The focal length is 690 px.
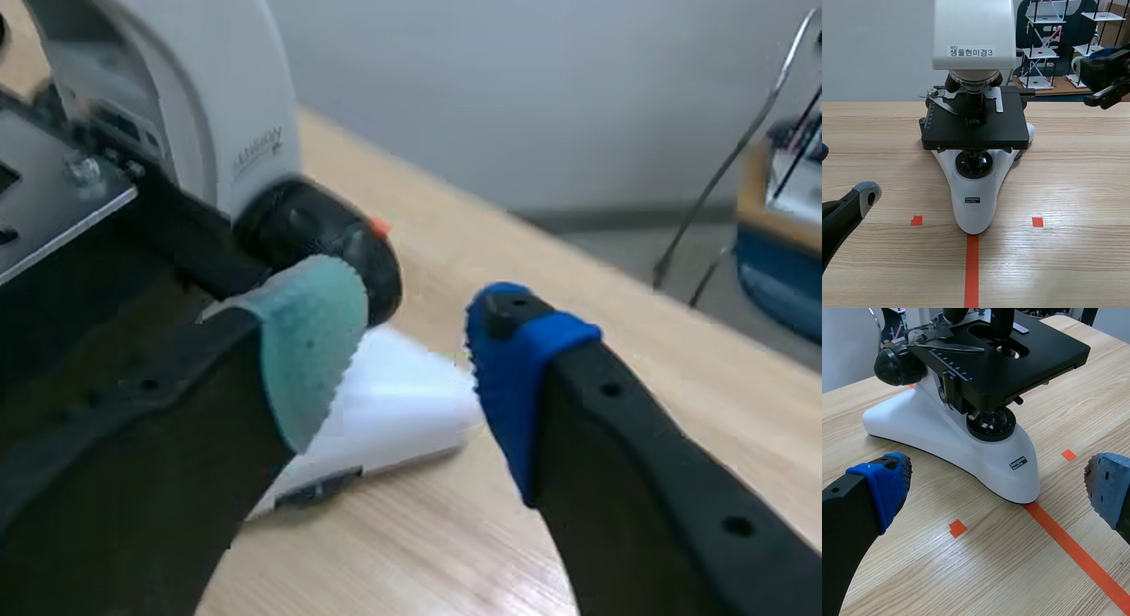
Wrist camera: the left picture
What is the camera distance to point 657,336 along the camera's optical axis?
0.44 metres

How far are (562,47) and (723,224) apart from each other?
699 mm

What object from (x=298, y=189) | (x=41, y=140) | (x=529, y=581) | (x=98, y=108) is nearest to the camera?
(x=41, y=140)

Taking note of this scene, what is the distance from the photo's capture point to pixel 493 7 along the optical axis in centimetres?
111.0

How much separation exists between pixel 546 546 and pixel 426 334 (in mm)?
142

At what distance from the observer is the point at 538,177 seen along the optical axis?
1.43m

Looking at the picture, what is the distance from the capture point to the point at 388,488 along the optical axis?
0.36 meters

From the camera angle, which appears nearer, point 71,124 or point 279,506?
point 71,124

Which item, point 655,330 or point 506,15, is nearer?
point 655,330

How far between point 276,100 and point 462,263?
0.760 feet

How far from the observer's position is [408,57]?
1.14m

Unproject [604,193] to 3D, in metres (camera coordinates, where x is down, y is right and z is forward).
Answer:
(-0.253, 0.431, 1.500)

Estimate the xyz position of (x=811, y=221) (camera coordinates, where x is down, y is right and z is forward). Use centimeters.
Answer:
(-13.0, 59.4, 97.2)

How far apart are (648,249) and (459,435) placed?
134.4cm

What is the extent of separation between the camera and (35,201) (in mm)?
206

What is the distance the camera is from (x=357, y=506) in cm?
35.2

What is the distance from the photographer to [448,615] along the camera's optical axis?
322mm

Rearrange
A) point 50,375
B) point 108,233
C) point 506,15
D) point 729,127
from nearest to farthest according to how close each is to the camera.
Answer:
point 50,375, point 108,233, point 506,15, point 729,127

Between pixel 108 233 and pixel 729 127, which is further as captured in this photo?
pixel 729 127

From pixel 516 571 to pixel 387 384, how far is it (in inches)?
4.41

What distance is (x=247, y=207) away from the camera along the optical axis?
0.27m

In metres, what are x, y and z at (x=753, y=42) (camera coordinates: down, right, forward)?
(-0.494, 0.635, 1.217)

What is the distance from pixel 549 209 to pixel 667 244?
0.32m
